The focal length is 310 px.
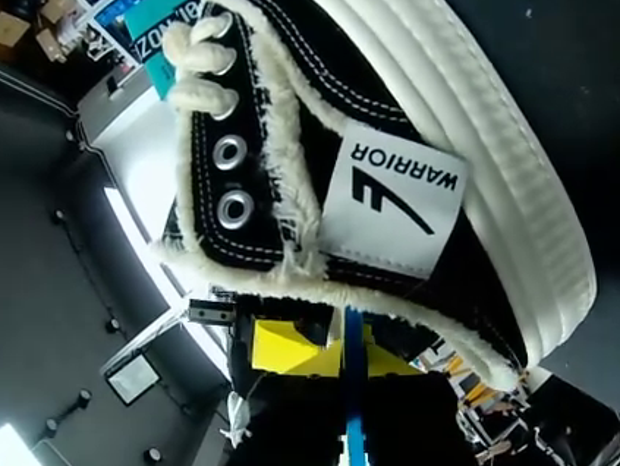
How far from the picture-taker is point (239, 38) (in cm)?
9.1

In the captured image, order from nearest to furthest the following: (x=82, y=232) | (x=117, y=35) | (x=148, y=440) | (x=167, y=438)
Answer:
(x=117, y=35)
(x=148, y=440)
(x=167, y=438)
(x=82, y=232)

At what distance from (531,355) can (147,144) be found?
4.006 m

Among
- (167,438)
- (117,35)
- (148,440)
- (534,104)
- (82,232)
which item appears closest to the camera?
(534,104)

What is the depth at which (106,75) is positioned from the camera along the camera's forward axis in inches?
106.15

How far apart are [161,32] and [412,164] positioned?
18.46 inches

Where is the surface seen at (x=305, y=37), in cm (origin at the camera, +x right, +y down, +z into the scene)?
(-0.3, -5.9, 7.9)

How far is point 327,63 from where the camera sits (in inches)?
3.11

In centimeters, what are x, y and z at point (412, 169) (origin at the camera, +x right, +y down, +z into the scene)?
(2.5, -1.6, 7.3)

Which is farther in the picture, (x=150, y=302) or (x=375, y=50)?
(x=150, y=302)

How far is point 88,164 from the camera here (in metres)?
2.992

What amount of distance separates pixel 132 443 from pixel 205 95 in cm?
349.8

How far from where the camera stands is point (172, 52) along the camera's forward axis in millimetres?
119

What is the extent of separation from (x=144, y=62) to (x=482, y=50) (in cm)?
45.6

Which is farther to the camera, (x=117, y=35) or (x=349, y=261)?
(x=117, y=35)

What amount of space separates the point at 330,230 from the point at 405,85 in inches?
1.73

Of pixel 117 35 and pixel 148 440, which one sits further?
pixel 148 440

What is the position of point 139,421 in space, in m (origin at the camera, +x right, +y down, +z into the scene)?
(-1.864, 1.968, 2.449)

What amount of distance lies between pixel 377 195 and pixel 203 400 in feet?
13.154

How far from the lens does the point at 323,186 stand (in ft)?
0.270

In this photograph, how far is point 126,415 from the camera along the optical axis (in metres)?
2.327

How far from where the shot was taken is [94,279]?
2.960m

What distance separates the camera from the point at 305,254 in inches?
3.20
